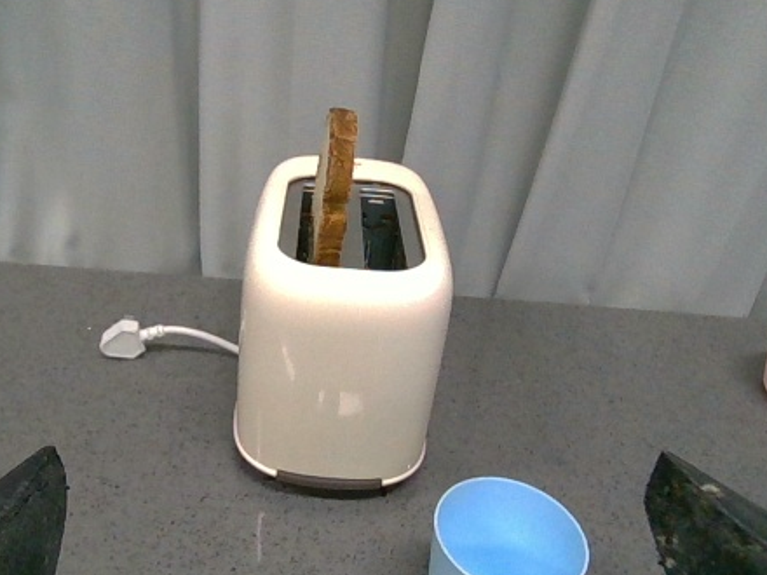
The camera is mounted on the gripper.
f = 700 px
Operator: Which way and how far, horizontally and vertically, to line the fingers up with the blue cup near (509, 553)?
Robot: right by 12.0 cm; down by 23.4 cm
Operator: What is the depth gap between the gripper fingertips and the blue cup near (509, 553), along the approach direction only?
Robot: 20.9 cm
